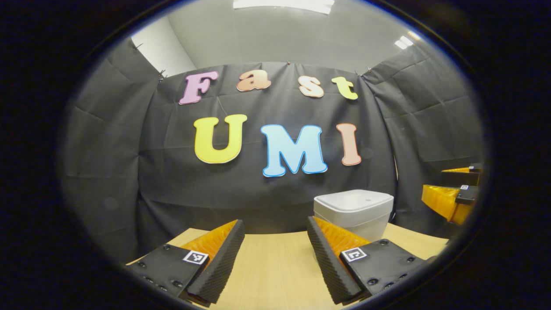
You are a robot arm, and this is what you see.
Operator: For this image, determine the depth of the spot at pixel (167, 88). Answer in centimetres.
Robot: It's roughly 81.1 cm from the lens.
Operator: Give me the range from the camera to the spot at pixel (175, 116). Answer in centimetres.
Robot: The camera is 77.4 cm from the spot at pixel (175, 116).
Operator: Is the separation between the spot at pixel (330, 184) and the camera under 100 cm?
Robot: Yes
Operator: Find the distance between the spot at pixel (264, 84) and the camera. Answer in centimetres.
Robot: Close to 88.2 cm.
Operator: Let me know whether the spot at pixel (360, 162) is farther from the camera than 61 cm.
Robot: Yes
